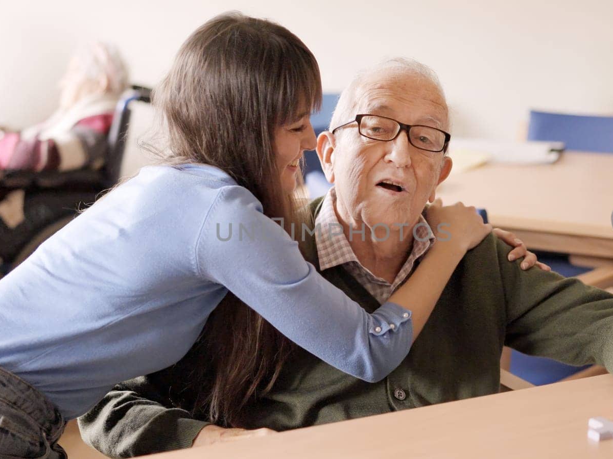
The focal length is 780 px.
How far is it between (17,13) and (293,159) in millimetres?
3703

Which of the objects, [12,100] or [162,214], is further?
[12,100]

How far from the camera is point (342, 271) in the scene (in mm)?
1421

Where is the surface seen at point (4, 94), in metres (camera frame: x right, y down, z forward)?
(-1.73, -0.77, 4.50)

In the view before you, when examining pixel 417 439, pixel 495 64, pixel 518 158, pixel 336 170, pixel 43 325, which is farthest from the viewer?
pixel 495 64

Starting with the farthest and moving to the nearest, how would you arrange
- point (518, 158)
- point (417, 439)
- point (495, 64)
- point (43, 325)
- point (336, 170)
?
point (495, 64), point (518, 158), point (336, 170), point (43, 325), point (417, 439)

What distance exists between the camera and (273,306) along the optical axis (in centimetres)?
111

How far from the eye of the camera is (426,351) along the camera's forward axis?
1.38 m

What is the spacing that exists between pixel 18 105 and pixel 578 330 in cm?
393

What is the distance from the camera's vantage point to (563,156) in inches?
119

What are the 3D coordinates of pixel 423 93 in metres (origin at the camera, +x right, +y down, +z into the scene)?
(0.22, -0.25, 1.43)

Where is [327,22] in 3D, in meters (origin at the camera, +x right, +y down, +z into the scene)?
(0.11, -1.12, 4.17)

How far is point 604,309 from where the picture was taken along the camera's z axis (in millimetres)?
1334

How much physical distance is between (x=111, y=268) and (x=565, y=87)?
125 inches

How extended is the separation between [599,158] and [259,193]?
2.13 m

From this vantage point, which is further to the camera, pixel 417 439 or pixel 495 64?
pixel 495 64

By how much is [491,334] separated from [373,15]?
9.78ft

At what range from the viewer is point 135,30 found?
4527 mm

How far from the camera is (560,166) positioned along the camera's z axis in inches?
111

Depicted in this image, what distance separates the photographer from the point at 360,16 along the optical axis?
410 cm

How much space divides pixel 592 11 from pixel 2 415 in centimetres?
335

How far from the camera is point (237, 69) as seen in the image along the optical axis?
47.0 inches

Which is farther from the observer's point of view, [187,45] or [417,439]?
[187,45]
